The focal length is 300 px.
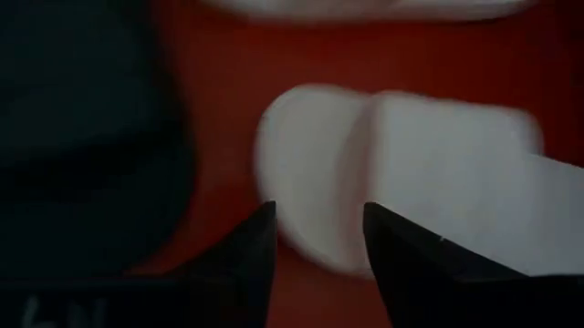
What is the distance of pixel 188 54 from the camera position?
0.167 metres

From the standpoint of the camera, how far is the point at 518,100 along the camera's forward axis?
0.725 feet

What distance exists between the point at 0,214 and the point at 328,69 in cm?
17.6

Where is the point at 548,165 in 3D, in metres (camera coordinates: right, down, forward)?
(0.159, -0.001, 0.182)

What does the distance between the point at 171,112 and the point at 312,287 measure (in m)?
0.118

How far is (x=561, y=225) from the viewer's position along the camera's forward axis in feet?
0.585

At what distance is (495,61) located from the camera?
0.223 m

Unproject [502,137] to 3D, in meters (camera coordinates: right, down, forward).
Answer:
(0.117, -0.017, 0.164)

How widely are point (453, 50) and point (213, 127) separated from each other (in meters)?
0.183

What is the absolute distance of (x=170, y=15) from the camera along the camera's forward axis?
16.8cm

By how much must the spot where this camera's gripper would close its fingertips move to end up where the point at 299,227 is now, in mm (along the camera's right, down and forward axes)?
(-7, 12, 42)

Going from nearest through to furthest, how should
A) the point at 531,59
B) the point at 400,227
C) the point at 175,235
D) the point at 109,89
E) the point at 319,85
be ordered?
the point at 400,227
the point at 109,89
the point at 175,235
the point at 319,85
the point at 531,59

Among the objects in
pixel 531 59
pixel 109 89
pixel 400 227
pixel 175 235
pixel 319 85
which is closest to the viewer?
pixel 400 227

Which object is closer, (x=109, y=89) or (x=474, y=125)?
(x=109, y=89)

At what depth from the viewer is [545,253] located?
17.1 centimetres

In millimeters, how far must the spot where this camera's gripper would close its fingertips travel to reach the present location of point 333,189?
50

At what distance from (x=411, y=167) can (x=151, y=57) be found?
133 mm

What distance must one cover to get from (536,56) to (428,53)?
0.316ft

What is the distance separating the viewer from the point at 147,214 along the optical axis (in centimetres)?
13.6

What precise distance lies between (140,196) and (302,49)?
127 millimetres

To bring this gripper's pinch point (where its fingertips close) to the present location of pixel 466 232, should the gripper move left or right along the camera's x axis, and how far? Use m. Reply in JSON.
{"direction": "right", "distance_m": 0.079}

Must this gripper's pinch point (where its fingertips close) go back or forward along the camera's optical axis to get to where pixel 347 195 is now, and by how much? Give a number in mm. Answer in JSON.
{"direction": "forward", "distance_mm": 47}

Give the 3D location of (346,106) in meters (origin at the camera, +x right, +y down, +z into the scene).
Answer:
(0.030, -0.035, 0.170)

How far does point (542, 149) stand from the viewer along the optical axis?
8.52 inches

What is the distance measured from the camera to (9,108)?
0.346 ft

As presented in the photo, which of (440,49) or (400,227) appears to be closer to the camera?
(400,227)

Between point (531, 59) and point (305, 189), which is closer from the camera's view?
point (305, 189)
